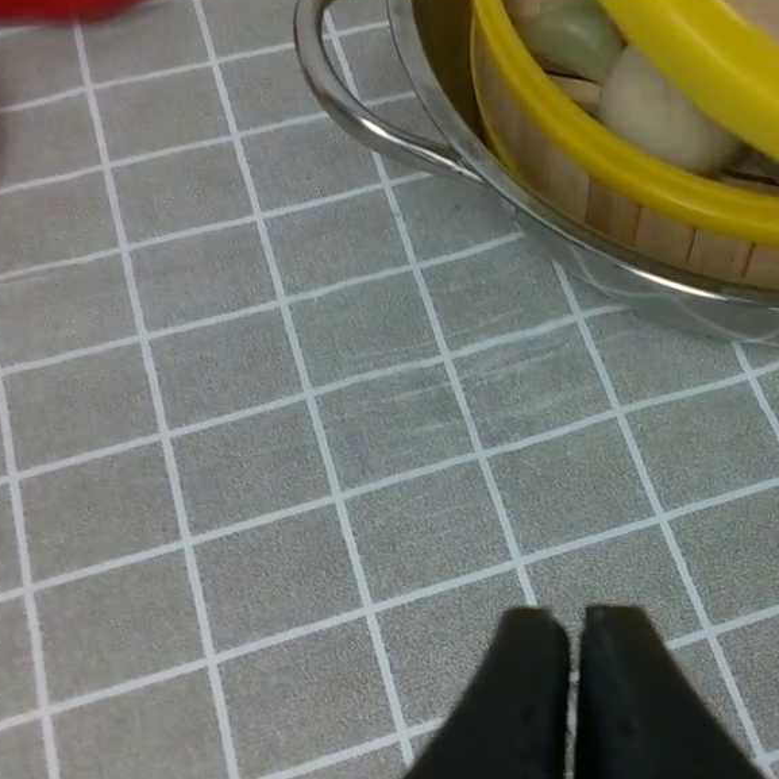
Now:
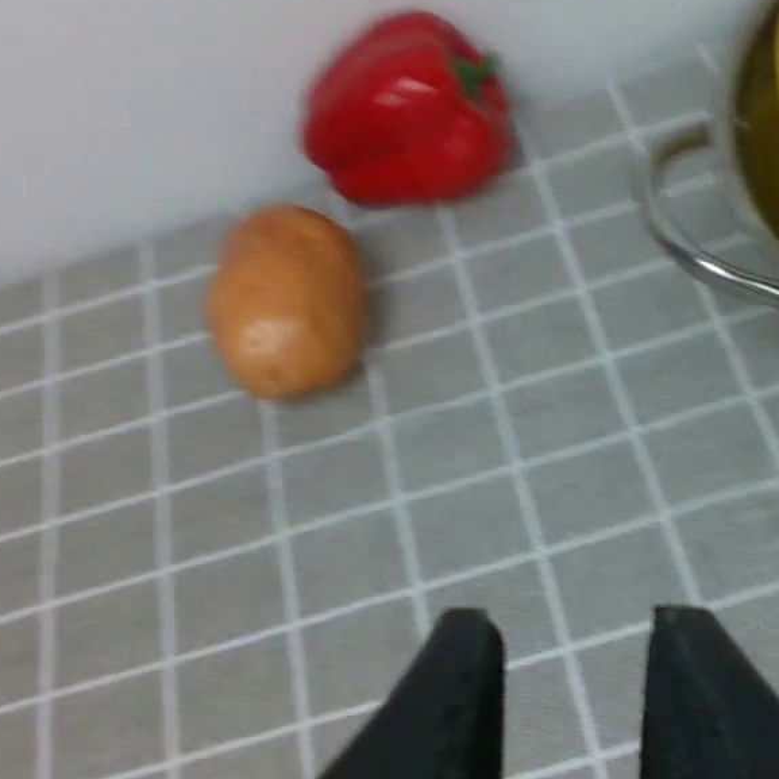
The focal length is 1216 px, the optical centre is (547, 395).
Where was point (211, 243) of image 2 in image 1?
out of view
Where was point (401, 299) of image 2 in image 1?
[17, 134]
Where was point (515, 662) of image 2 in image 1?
[130, 555]
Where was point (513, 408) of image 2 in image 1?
[144, 270]
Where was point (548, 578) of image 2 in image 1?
[171, 464]
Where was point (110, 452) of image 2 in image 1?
out of view
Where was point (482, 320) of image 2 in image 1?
[114, 166]
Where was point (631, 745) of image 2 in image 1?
[249, 648]
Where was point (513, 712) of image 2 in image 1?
[125, 611]
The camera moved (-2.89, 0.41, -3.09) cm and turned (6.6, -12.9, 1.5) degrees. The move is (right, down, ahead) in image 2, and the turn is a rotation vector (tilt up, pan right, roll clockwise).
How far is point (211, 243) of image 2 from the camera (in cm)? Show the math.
Match in image 1: out of view, so can't triangulate
Depth ≈ 56.9 cm
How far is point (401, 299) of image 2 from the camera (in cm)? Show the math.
Match in image 1: (17, 134)
Lens distortion: small
Without the rotation = (17, 134) rotated by (-6.6, 12.9, -1.5) degrees = (320, 300)
Parallax in x = 320 - 401 = -81 px
Pixels from centre = 320 - 547 = -227 px
Depth = (focal length · move right - pixels from centre · move ahead) / parallax = (1216 · (-2.89) - (-227) · (-3.09)) / (-81) = (-3514.24 - 701.43) / (-81) = -4215.67 / (-81) = 52.0 cm
